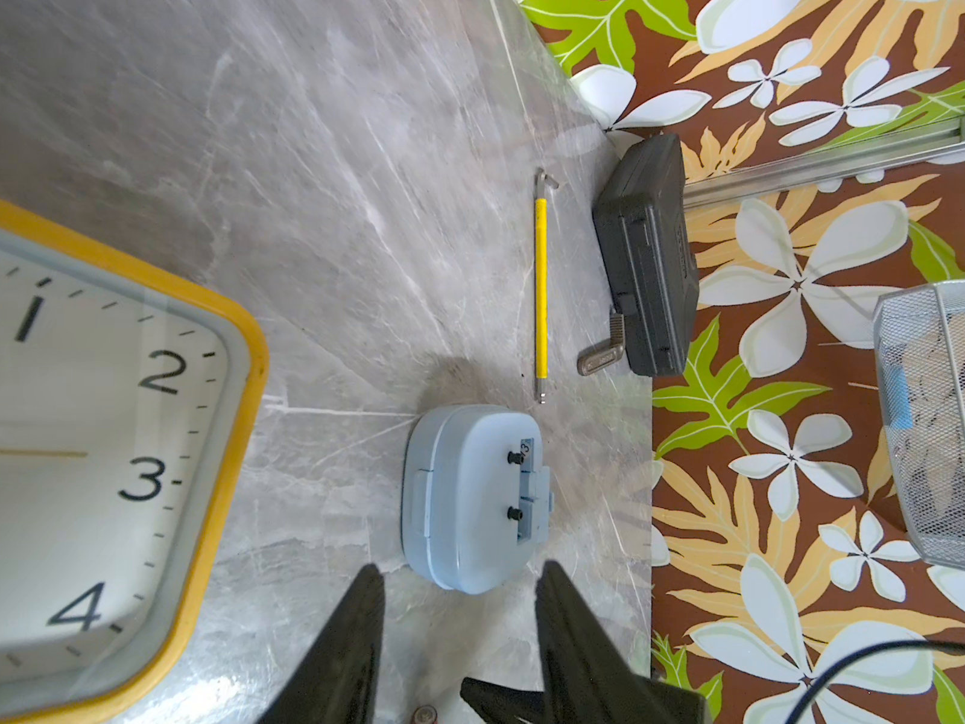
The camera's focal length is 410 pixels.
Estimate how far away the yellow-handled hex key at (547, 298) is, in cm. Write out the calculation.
True size ~ 18.7 cm
Edges: (547, 174), (547, 400)
Size in the image = 400 - 174 = 226 px
Depth = focal length * true size / size in the image = 410 * 18.7 / 226 = 33.9 cm
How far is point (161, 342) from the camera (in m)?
0.110
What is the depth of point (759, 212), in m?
0.636
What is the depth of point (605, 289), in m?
0.481
